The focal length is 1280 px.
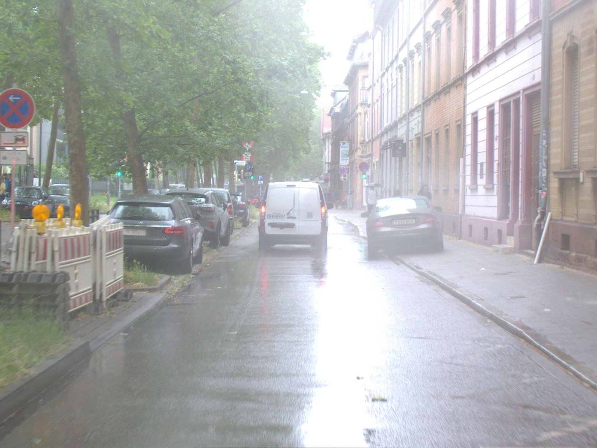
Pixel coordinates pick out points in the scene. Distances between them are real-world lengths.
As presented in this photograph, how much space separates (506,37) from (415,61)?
27004 millimetres

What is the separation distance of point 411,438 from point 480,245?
23.3m

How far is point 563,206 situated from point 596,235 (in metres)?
3.07

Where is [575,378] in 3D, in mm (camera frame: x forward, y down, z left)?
(10569, 1265, -2288)

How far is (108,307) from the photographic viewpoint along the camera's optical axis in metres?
16.3

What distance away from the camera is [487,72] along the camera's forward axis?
34760 millimetres

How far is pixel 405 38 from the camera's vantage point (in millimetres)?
65091

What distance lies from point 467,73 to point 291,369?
93.5ft

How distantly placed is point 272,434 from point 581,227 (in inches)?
589

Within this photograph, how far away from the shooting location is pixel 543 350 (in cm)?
1234

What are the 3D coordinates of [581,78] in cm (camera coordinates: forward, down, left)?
(2294, -260, -507)

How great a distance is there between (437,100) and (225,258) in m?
20.5

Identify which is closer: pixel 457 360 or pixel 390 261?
pixel 457 360

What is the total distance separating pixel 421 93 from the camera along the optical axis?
176 ft

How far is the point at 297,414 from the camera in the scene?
882cm

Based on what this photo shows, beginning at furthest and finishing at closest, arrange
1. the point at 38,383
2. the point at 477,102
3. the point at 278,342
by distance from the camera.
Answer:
the point at 477,102
the point at 278,342
the point at 38,383

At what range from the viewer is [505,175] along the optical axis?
3096 cm

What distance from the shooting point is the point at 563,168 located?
23934mm

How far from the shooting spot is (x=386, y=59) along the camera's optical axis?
79454mm

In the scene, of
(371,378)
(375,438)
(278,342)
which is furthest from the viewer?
(278,342)

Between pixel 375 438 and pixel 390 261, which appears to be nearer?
pixel 375 438

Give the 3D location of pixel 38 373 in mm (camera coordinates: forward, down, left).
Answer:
(9863, 1149, 2001)

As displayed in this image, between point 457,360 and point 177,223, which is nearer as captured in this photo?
point 457,360
